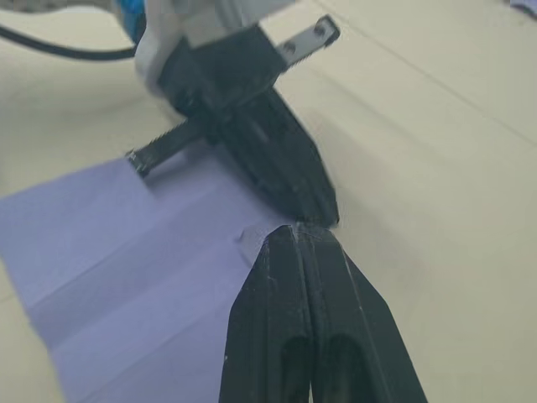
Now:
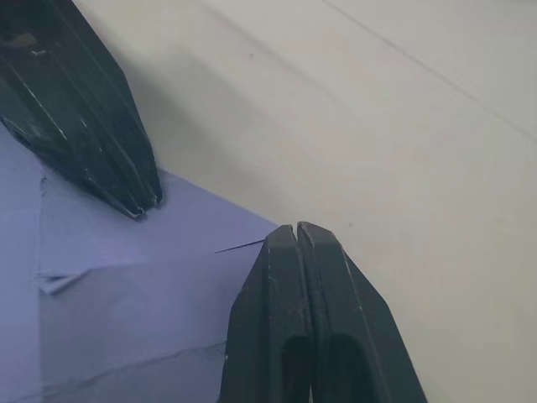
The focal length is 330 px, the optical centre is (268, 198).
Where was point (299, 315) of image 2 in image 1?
on the gripper
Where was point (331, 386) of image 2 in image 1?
on the gripper
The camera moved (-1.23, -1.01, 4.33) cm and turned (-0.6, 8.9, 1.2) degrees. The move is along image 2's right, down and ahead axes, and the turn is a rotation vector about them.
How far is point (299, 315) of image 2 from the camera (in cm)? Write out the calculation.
Same point in image 1: it moves with the camera, so can't triangulate
Estimated depth: about 6.0 cm
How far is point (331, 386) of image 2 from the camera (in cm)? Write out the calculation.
Same point in image 1: it moves with the camera, so can't triangulate
Estimated depth: about 6.1 cm
